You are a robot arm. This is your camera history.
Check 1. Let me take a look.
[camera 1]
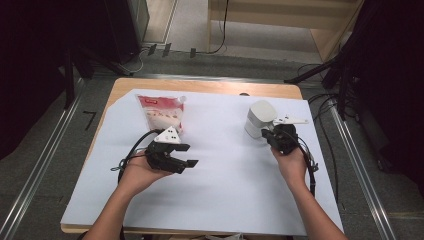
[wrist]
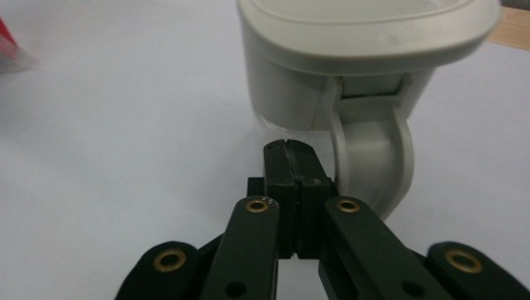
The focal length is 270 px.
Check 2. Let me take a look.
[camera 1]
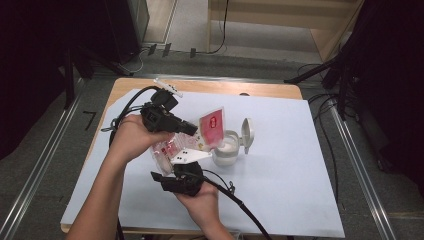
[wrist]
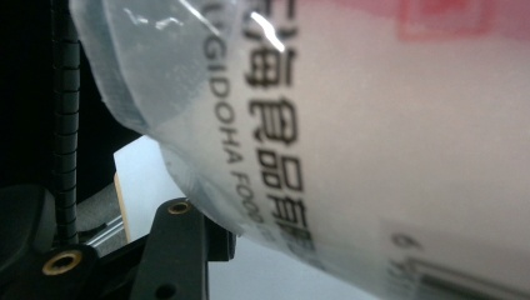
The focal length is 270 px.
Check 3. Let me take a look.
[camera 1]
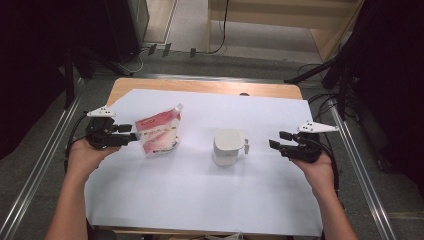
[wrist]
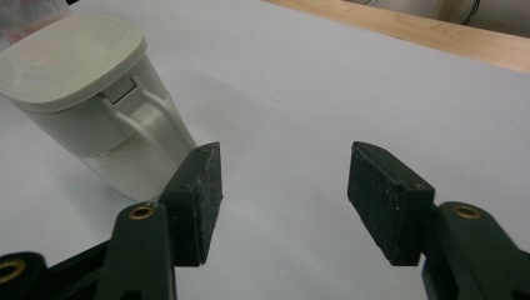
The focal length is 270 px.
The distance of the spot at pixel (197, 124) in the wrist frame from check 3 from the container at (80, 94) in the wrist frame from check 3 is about 136 mm.
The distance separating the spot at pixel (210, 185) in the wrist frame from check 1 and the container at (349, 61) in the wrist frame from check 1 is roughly 127 mm.
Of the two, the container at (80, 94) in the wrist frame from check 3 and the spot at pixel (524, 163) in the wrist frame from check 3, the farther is the spot at pixel (524, 163) in the wrist frame from check 3.
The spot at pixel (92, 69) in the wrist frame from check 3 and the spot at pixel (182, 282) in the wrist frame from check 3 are 138 mm apart.
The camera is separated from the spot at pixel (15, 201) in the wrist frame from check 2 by 189 mm.
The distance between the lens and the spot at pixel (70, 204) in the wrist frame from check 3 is 227 mm.
